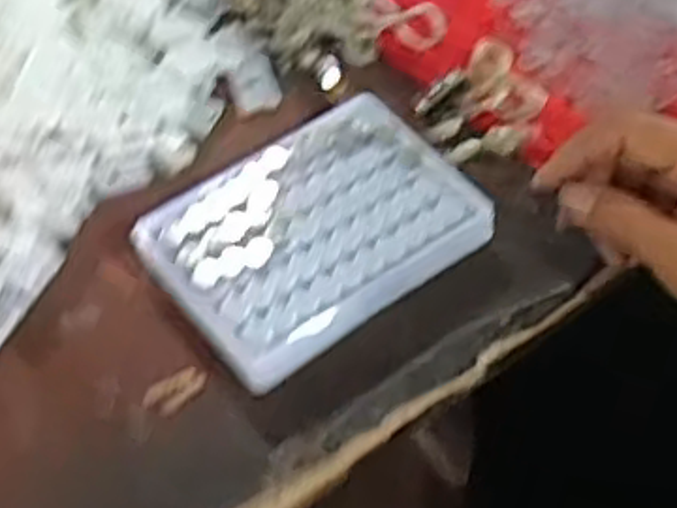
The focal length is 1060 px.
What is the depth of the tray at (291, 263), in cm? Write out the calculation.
Edge pixels: (190, 322), (439, 153)
Actual size ≈ 13.3 cm
Apparent size = √((439 − 190)² + (322 − 153)²) = 301 px
Depth = focal length × actual size ÷ apparent size = 1060 × 13.3 ÷ 301 = 46.8 cm
